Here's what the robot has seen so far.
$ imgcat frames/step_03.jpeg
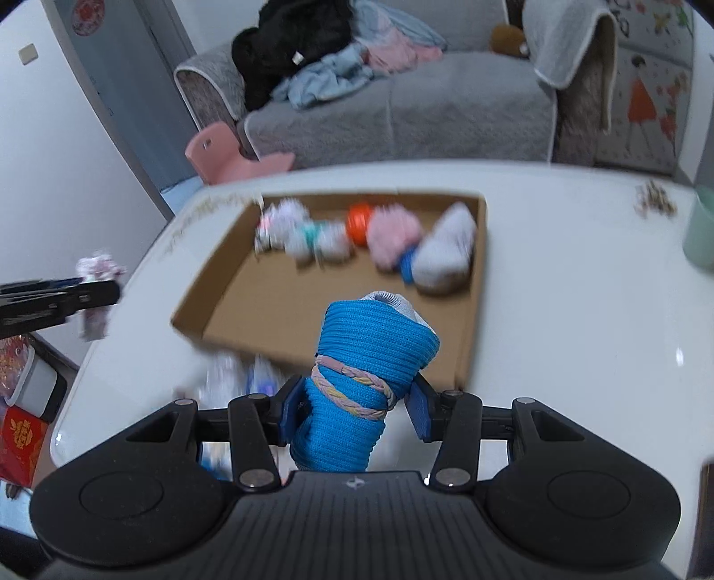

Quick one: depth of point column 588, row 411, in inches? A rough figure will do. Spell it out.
eight inches
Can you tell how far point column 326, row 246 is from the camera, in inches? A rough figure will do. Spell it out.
thirteen inches
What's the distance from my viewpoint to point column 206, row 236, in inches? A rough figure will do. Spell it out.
nineteen inches
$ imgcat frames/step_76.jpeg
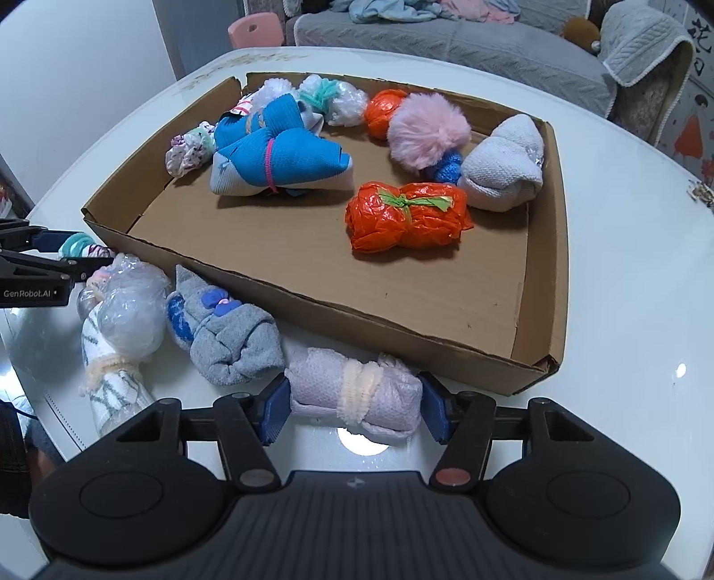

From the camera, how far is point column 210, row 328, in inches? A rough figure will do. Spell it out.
five inches
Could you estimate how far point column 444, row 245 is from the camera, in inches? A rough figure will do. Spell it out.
seven inches
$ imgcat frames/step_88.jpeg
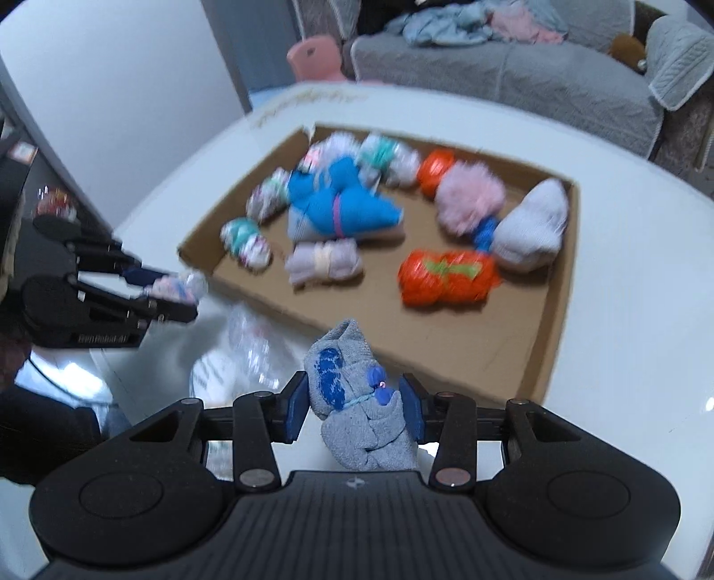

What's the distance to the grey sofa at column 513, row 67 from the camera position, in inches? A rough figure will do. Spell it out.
twenty-seven inches
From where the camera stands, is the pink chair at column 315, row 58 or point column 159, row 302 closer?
point column 159, row 302
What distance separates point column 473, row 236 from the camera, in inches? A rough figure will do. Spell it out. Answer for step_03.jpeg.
twelve inches
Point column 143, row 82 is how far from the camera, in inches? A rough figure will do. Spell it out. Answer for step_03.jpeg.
forty-five inches
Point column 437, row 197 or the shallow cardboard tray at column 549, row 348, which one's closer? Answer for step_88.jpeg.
the shallow cardboard tray at column 549, row 348
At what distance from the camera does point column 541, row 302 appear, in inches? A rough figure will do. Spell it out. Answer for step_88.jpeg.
eight inches
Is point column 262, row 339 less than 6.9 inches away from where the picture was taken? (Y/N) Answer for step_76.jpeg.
Y
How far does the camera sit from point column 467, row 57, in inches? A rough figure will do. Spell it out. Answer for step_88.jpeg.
twenty-eight inches
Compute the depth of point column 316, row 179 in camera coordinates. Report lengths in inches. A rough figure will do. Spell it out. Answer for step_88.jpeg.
eleven inches
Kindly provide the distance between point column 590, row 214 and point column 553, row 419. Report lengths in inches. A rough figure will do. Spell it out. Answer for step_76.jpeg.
eight inches
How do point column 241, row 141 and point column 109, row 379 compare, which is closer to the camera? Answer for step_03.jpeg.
point column 109, row 379
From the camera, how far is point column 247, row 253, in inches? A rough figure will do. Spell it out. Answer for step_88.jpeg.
eleven inches
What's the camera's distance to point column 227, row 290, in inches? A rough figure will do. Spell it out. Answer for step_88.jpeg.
ten inches
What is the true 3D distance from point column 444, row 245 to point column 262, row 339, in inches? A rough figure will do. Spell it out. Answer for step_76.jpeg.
four inches
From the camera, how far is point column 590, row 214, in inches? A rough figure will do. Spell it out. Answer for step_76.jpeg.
eight inches
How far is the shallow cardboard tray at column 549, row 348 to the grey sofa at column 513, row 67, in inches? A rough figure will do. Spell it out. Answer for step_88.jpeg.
thirty-seven inches
